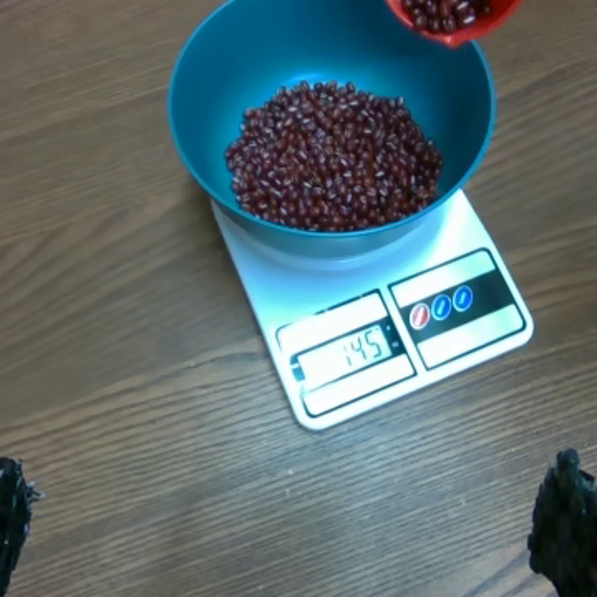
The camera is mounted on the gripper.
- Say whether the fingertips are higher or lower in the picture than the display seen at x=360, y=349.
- lower
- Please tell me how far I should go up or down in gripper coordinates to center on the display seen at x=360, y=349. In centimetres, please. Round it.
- down: 9 centimetres
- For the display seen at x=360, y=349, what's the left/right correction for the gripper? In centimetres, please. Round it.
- right: 4 centimetres
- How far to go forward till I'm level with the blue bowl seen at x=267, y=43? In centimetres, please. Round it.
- 29 centimetres
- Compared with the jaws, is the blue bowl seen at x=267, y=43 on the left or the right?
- left
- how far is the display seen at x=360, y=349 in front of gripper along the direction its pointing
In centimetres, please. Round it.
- 20 centimetres
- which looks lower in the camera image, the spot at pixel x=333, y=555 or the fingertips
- the spot at pixel x=333, y=555
